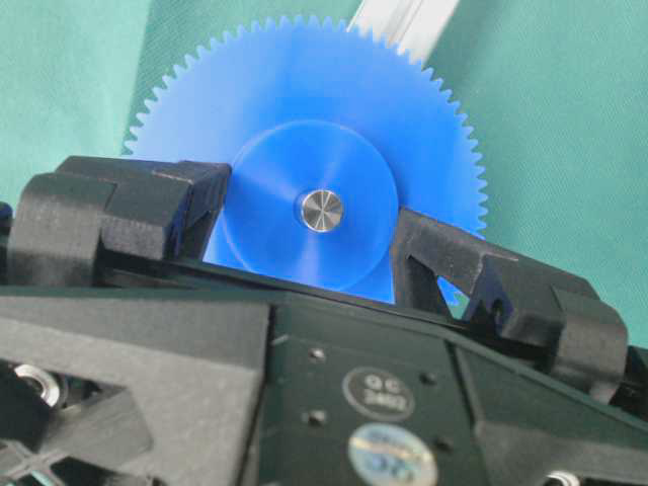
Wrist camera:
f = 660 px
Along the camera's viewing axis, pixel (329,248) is 182 mm out.
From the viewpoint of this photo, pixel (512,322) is 122 mm away.
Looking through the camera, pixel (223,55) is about 173 mm away.
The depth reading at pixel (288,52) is 174 mm.
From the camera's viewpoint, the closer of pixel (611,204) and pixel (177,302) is pixel (177,302).
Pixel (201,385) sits 87 mm from the camera.
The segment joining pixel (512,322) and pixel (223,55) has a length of 103 mm.
